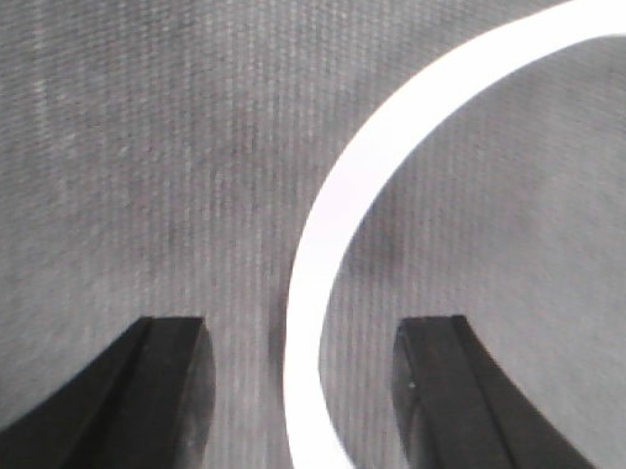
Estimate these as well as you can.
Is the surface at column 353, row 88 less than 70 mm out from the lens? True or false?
false
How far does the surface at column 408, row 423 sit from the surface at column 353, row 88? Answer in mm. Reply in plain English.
The surface at column 408, row 423 lies at a distance from the surface at column 353, row 88 of about 76 mm.
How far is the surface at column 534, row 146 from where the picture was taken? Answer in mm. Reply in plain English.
Along the camera's viewing axis, the surface at column 534, row 146 is 143 mm out.
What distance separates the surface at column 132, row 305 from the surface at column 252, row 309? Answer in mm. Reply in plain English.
The direct distance between the surface at column 132, row 305 and the surface at column 252, row 309 works out to 29 mm.
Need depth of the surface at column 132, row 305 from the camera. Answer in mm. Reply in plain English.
The camera sees the surface at column 132, row 305 at a depth of 150 mm.
